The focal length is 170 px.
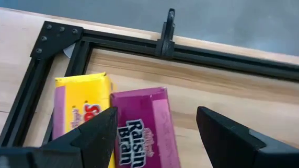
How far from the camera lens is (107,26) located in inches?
10.76

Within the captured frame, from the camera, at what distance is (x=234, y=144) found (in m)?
0.07

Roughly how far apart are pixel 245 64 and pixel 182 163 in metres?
0.16

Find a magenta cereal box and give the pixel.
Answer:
(143,131)

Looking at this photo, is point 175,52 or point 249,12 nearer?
point 175,52

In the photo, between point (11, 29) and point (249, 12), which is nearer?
point (11, 29)

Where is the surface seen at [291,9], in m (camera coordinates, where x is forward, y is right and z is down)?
(1.379, 1.127, -0.594)

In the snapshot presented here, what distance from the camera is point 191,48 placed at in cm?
24.5

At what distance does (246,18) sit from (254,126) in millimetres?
1373

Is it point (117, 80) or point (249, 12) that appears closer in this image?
point (117, 80)

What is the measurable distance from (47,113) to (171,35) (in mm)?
207

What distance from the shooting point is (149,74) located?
0.25 m

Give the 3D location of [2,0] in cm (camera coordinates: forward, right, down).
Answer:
(134.8, -120.6, -68.6)

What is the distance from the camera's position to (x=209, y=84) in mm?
250

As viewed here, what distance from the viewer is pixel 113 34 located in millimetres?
249

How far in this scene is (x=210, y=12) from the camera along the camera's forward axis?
1.33m

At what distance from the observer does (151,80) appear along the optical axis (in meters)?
0.25

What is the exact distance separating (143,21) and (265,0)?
1004 millimetres
